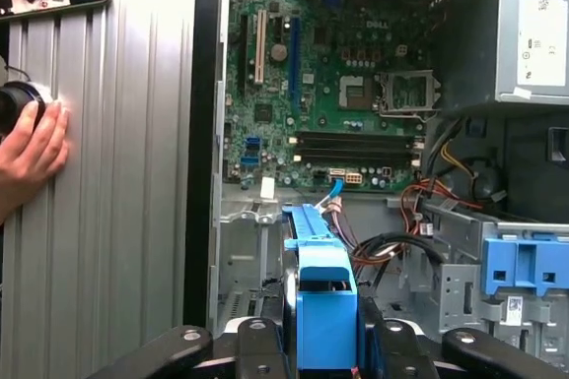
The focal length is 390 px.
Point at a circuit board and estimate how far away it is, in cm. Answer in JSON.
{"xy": [304, 123], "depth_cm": 47.1}
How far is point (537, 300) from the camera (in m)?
0.335
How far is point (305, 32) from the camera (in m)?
0.470
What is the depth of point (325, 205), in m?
0.471
